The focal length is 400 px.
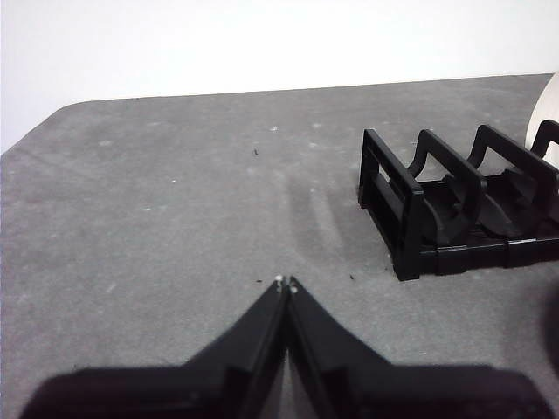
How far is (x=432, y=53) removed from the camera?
0.745 metres

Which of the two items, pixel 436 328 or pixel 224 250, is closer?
pixel 436 328

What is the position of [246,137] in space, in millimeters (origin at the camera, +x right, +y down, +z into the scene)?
(-55, -102, 554)

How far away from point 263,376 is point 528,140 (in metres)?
0.419

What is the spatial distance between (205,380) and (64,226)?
0.377 m

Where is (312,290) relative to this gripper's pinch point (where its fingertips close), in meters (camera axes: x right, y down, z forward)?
(0.020, 0.033, 0.163)

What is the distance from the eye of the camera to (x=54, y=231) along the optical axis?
36.9cm

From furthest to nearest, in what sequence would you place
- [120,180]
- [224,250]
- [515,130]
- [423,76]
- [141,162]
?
1. [423,76]
2. [515,130]
3. [141,162]
4. [120,180]
5. [224,250]

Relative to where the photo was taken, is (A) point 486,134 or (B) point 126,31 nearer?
(A) point 486,134

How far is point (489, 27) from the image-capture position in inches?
28.76

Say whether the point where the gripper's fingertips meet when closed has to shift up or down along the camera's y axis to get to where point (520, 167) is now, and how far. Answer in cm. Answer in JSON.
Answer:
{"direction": "up", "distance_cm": 6.1}

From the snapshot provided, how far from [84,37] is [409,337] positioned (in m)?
0.708

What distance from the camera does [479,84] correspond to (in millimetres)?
729

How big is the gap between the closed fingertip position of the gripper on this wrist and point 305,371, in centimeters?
4.4

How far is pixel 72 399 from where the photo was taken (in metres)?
0.052

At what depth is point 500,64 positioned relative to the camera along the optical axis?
0.767 m

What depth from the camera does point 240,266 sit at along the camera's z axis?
0.321 metres

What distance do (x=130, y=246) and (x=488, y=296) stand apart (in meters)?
0.289

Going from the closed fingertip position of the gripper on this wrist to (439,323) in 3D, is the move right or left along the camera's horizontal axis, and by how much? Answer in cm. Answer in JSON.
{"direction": "right", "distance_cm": 10.3}

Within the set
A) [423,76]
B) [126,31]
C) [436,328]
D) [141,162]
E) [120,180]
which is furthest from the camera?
[423,76]

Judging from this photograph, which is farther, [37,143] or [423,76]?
[423,76]

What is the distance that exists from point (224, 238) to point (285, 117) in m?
0.320

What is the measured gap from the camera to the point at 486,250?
0.997 ft

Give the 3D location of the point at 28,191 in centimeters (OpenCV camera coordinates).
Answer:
(-28.3, -2.0, 43.9)

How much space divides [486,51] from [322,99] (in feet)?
1.105

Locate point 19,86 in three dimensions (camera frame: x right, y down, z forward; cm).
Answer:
(-47.3, -21.9, 70.6)

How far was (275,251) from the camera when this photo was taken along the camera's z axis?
1.101 feet
